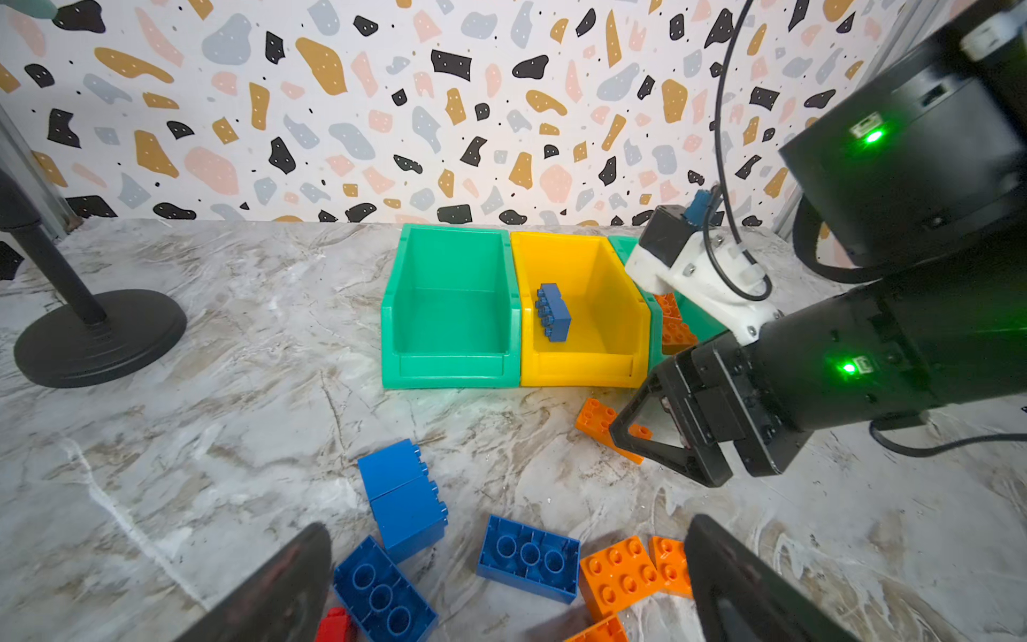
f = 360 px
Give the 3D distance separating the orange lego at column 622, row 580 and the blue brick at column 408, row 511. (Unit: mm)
142 mm
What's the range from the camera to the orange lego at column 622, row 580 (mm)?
It's 226 mm away.
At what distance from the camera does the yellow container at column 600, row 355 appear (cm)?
Roughly 33.2 cm.
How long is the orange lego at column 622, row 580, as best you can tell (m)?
0.051 m or so.
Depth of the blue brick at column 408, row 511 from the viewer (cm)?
It's roughly 23.0 cm from the lens.
